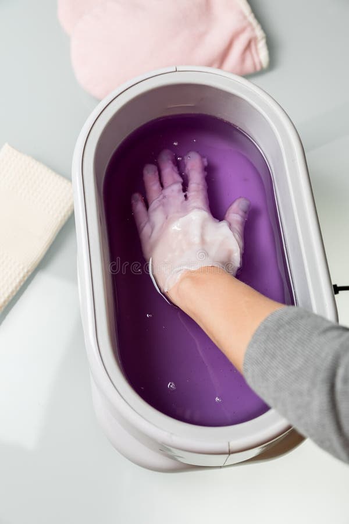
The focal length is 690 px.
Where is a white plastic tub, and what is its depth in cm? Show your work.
Position in the image: (93, 258)
Opposite edges: (168, 468), (203, 69)
Size in the image = √((203 − 168)² + (468 − 69)²) = 401 px
Actual size ≈ 41.0 cm
Distance from the camera = focal length × actual size / size in the image = 690 × 41.0 / 401 = 70.5 cm
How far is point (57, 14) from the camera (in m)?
0.985
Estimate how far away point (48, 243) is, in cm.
91.9
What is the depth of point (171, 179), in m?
0.838
